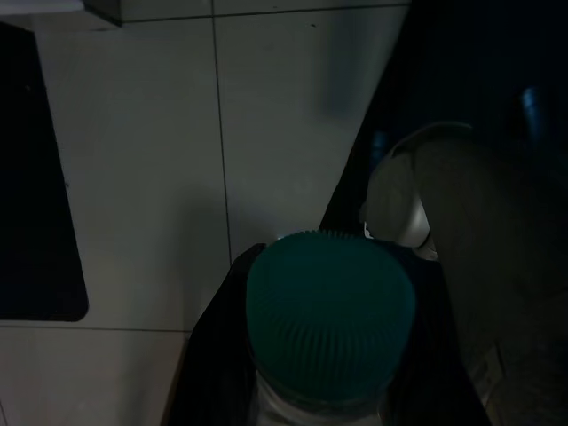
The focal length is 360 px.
Q: Say which is nearer to the lens: pixel (73, 237) or pixel (256, 79).
[1] pixel (256, 79)
[2] pixel (73, 237)
A: [1] pixel (256, 79)
Q: How far does pixel (322, 62) lie from the point of view of this shot?
[1] 8.1 inches
[2] 22.7 inches
[3] 13.5 inches
A: [2] 22.7 inches
Q: Would pixel (364, 123) be farther from the viewpoint than pixel (110, 397)?
[1] No
[2] Yes
A: [1] No
Q: From this vantage point, how far off is pixel (218, 167)?
[1] 5.7 inches
[2] 25.3 inches
[3] 12.0 inches
[4] 2.7 inches
A: [2] 25.3 inches
Q: Quick check: how far is pixel (322, 62) from pixel (110, 397)?
[1] 33.6 inches
[2] 17.1 inches
A: [1] 33.6 inches
